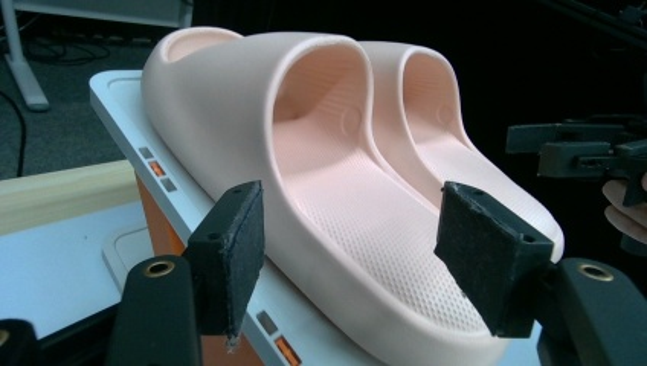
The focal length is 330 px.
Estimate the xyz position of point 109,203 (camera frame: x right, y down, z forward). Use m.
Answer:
(-0.238, 0.022, 0.365)

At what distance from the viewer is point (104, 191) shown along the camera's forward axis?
0.375 metres

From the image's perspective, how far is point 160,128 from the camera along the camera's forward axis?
6.93 inches

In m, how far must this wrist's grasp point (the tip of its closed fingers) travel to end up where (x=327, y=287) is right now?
0.037

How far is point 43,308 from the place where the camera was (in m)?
0.253

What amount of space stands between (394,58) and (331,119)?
5.4 cm

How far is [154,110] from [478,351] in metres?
0.188

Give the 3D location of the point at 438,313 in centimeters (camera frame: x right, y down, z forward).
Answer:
(4.2, 4.7, 12.0)

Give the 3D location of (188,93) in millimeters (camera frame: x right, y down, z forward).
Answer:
(-67, -45, 165)

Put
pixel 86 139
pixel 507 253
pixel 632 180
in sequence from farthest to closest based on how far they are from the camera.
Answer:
pixel 86 139, pixel 632 180, pixel 507 253

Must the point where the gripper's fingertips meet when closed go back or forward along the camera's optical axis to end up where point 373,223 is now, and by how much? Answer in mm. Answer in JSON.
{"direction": "forward", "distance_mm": 32}

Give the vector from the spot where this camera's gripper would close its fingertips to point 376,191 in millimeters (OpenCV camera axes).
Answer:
(18, -3, 59)

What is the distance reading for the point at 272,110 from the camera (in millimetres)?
138

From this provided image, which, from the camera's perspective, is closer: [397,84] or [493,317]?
[493,317]

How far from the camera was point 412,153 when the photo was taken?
0.696 ft

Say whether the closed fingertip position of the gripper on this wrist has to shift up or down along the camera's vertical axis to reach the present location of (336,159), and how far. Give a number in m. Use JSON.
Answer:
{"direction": "up", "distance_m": 0.021}

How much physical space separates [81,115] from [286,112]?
1567mm

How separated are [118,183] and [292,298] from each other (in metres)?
0.344

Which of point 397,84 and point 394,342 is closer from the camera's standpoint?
point 394,342

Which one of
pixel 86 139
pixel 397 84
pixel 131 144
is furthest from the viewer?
pixel 86 139

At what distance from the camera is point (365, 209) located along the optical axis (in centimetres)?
15.4

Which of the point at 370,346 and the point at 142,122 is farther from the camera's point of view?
the point at 142,122

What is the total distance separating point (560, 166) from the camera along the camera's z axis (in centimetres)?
23.3

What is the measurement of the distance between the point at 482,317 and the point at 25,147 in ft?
5.154

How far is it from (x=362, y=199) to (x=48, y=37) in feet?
7.519

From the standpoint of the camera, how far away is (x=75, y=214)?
0.341 meters

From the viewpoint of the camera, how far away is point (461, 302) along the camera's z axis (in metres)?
0.125
